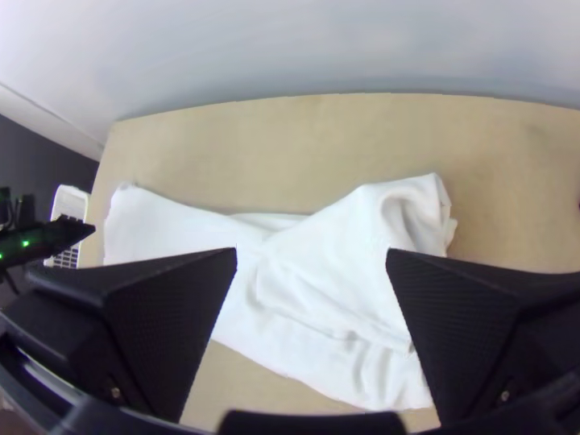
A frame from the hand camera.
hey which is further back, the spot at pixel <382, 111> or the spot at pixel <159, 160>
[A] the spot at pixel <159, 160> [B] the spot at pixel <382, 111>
A
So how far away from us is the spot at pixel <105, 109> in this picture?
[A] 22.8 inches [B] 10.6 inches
A
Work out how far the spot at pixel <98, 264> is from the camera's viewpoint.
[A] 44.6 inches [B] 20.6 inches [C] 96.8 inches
B
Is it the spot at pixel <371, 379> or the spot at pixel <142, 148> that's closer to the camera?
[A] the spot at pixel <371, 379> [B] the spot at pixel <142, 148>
A
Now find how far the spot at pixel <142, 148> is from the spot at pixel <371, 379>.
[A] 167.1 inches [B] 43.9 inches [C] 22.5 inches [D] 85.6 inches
C
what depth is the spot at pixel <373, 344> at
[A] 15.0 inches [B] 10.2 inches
B
